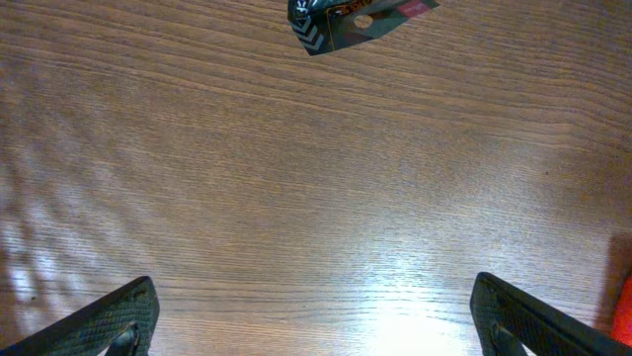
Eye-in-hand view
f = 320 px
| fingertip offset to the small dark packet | right by 1.0 centimetres, up by 7.1 centimetres and forward by 12.1 centimetres |
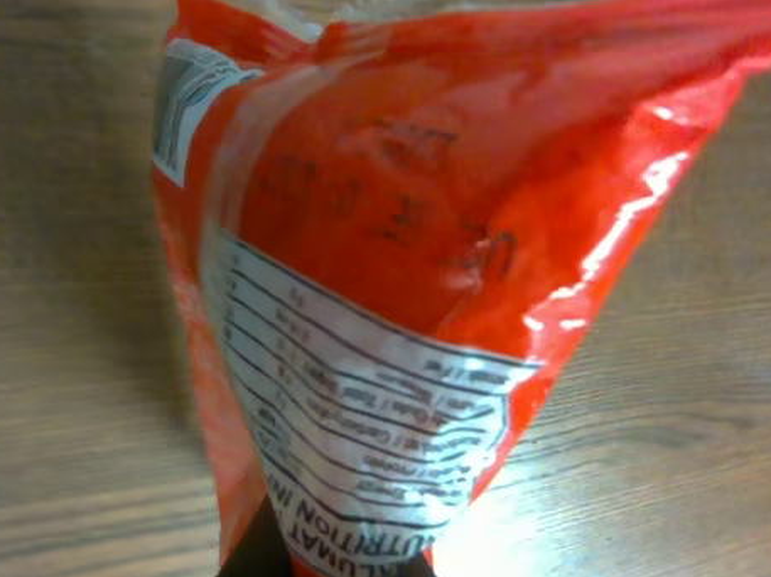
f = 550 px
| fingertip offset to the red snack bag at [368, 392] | right by 0.5 centimetres, up by 3.8 centimetres and back by 2.2 centimetres |
